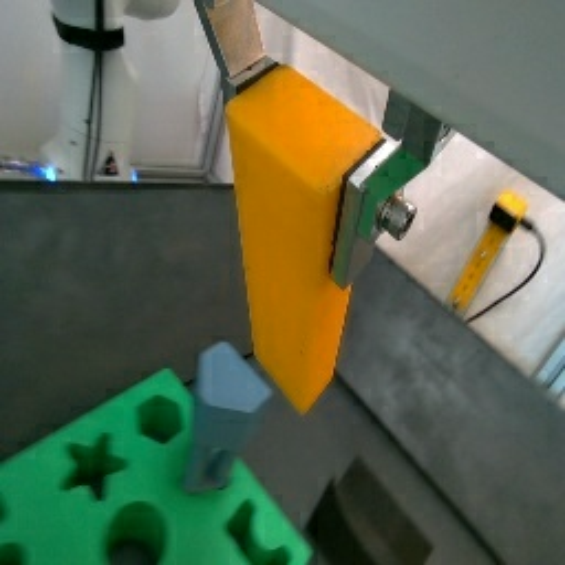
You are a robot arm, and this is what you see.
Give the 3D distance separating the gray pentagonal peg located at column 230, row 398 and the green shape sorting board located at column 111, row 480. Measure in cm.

13.1

